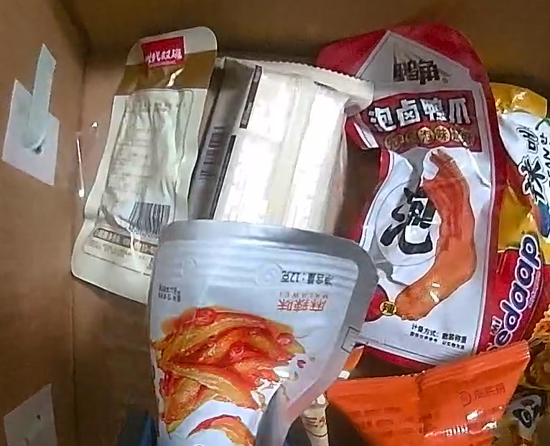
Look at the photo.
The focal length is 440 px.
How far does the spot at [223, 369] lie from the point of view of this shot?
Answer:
9.6 centimeters.
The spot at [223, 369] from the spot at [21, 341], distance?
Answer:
8.2 centimeters.
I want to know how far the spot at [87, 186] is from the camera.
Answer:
18.8 centimeters.
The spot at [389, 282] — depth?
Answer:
19.4 centimeters.
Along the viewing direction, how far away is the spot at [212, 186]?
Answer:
16.7 centimeters.
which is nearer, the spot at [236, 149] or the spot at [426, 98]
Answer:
The spot at [236, 149].
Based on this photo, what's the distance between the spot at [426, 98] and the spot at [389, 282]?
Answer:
8.8 centimeters.
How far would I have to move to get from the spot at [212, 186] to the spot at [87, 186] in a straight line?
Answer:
6.5 centimeters.
